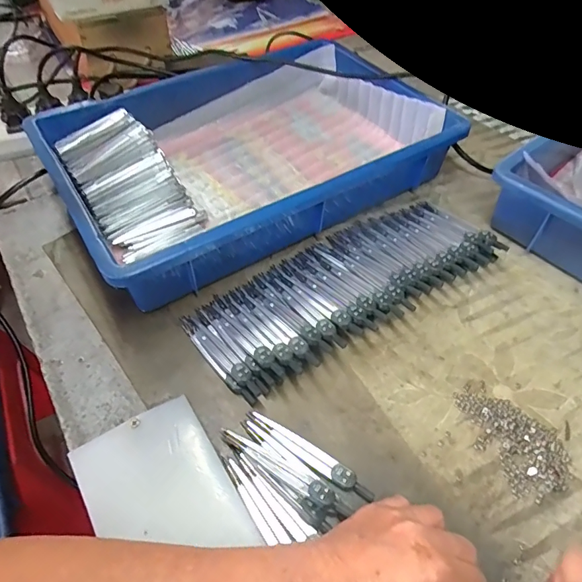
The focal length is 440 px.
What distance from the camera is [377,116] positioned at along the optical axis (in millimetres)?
583

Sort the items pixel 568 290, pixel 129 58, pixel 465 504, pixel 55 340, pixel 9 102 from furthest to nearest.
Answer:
pixel 129 58, pixel 9 102, pixel 568 290, pixel 55 340, pixel 465 504

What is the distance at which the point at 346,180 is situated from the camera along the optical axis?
1.426 ft

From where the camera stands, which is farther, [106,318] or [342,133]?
[342,133]

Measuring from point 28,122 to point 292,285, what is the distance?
0.322 m

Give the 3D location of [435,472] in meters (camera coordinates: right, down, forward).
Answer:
(0.110, 0.138, 0.334)

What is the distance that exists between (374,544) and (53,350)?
12.13 inches

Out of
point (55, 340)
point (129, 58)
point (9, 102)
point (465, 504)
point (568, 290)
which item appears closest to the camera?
point (465, 504)

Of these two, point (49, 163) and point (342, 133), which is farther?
point (342, 133)

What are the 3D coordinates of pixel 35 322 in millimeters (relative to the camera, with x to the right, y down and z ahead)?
(-238, 29, 408)

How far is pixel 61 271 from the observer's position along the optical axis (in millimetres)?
438

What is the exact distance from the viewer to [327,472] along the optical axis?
325 mm

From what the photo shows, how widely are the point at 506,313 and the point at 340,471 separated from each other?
9.00 inches

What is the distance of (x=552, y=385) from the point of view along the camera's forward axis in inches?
14.97

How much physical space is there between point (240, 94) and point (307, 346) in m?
0.402

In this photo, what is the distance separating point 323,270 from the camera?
438mm

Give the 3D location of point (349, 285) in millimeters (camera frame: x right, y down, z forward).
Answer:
(55, -5, 416)

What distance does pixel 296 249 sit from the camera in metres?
0.470

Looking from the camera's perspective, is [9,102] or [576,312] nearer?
[576,312]

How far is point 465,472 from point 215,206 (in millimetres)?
361

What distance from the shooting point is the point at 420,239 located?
457 mm

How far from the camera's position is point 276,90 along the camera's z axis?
2.021 ft

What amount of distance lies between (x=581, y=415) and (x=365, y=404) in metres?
0.179
